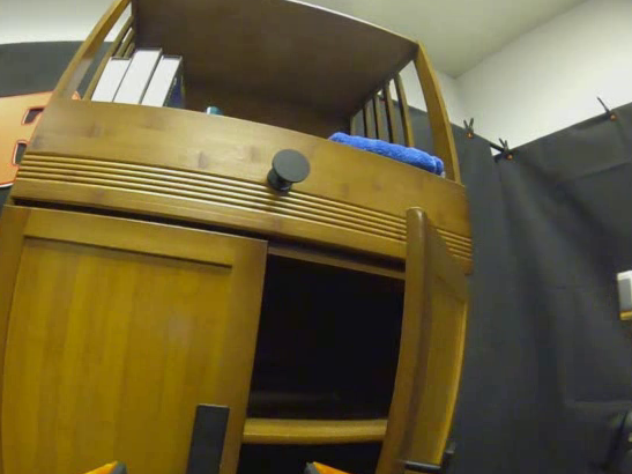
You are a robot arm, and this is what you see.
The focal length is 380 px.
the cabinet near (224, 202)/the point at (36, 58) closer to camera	cabinet near (224, 202)
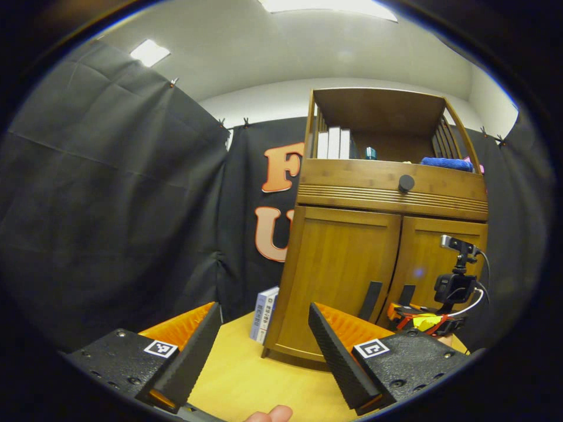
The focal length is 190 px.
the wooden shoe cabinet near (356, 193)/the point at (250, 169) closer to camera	wooden shoe cabinet near (356, 193)
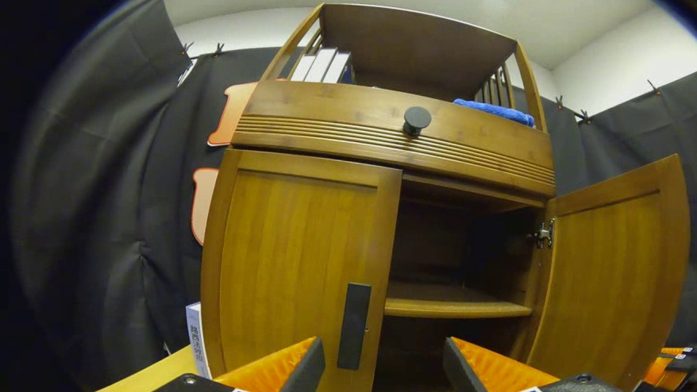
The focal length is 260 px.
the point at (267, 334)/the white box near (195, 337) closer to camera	point at (267, 334)
